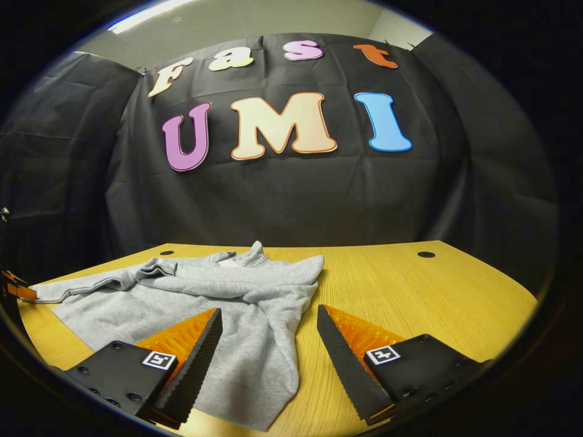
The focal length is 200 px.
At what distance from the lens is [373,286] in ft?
1.074

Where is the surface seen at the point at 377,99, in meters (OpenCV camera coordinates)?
(0.341, -0.505, 0.548)

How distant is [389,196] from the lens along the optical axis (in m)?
0.596

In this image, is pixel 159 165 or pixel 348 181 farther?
pixel 159 165

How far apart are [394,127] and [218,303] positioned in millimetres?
774

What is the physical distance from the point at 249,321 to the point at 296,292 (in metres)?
0.080

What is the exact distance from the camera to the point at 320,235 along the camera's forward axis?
653mm

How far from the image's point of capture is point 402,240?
610 millimetres

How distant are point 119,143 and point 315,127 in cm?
112.4

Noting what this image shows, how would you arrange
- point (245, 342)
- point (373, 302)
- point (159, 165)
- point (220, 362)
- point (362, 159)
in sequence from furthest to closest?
point (159, 165)
point (362, 159)
point (373, 302)
point (245, 342)
point (220, 362)

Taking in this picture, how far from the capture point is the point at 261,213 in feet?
2.207

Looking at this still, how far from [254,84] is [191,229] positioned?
0.737 metres

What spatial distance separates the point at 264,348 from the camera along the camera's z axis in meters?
0.162

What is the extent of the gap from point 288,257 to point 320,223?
17.8 centimetres

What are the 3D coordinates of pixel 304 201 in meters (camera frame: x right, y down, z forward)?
(0.044, -0.065, 0.643)

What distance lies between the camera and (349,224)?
632mm

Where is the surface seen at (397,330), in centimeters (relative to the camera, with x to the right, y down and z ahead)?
(14.7, 16.4, 18.8)

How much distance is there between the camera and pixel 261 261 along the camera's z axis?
0.481m

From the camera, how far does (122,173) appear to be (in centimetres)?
75.3

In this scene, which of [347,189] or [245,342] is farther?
[347,189]

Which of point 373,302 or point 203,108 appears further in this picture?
point 203,108

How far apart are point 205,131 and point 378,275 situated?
79.5 centimetres

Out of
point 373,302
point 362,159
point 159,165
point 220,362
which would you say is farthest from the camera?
point 159,165
